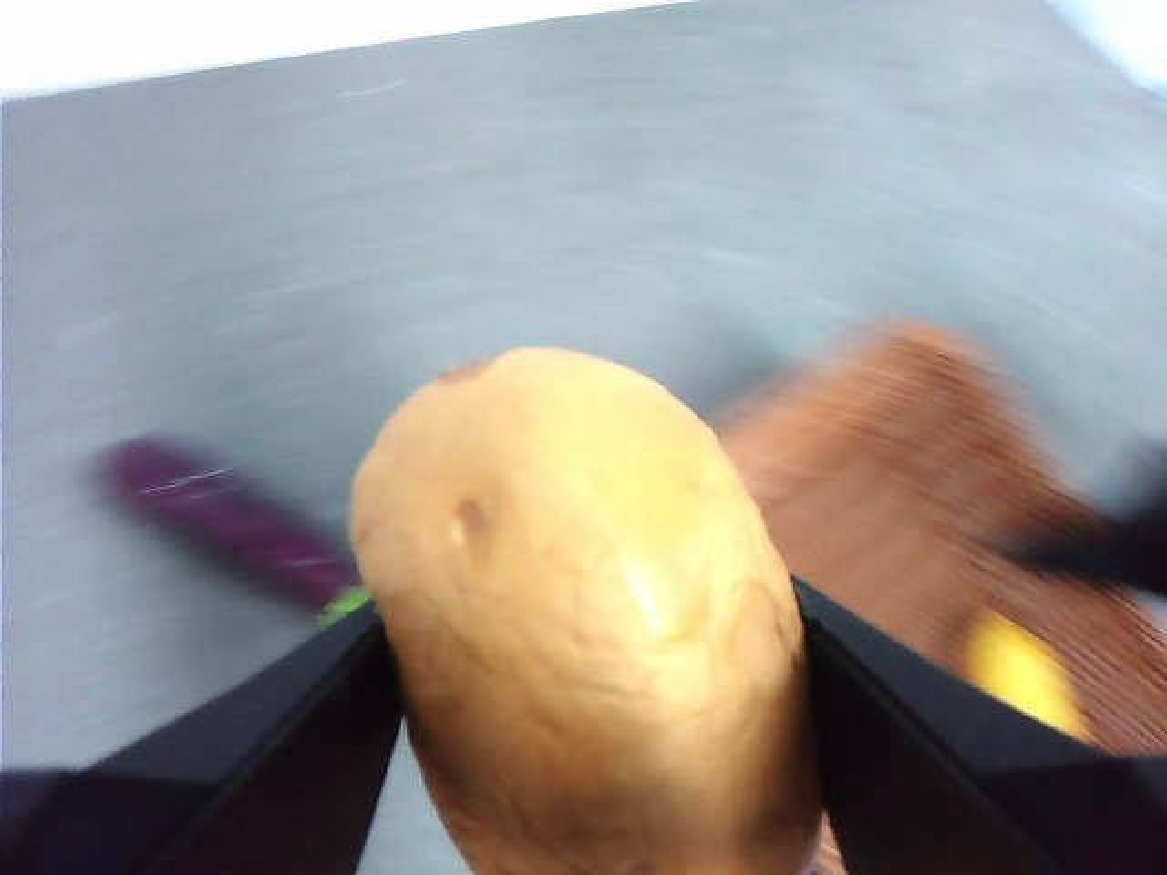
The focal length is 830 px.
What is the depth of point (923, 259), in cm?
63.2
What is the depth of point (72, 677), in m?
0.38
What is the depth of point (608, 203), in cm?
59.9
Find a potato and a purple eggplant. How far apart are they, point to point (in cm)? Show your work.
Potato: at (577, 578), depth ≈ 8.6 cm
Purple eggplant: at (172, 483), depth ≈ 39.6 cm
Gap across the image ≈ 20.0 cm
Depth gap = 39.6 - 8.6 = 31.0 cm
Total distance = √(gap across the image² + depth gap²) = √(20.0² + 31.0²) = 36.9 cm
